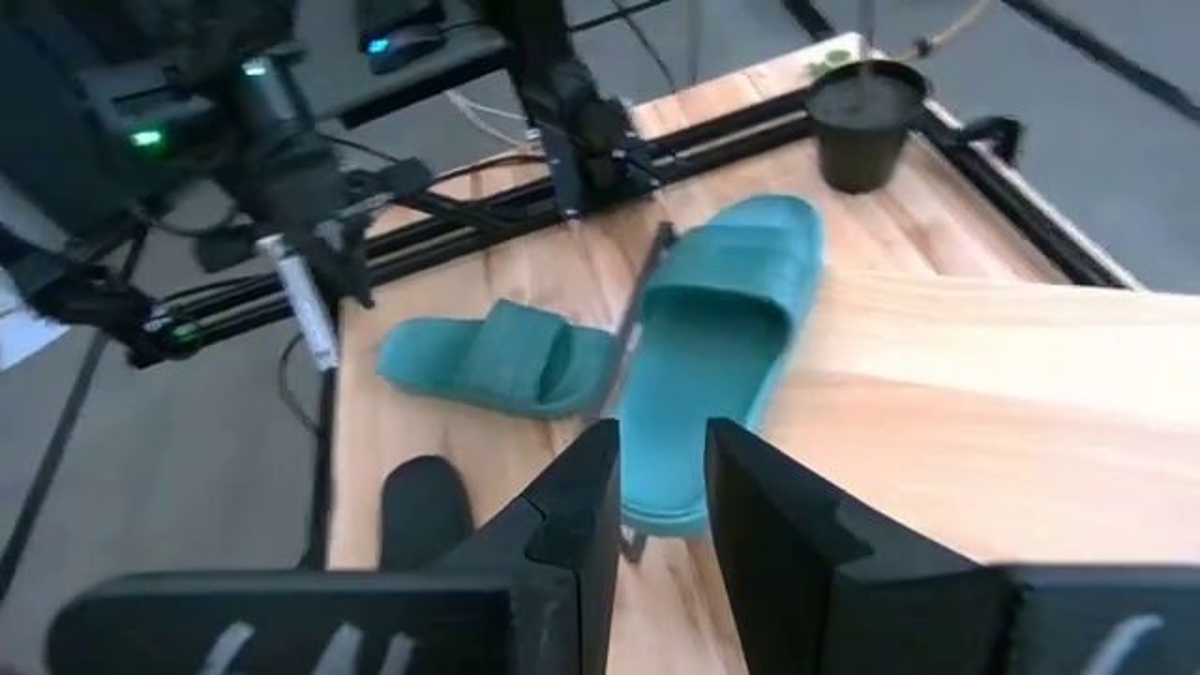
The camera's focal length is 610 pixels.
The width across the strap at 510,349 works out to 7.3 cm.
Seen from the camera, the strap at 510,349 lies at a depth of 57.7 cm.
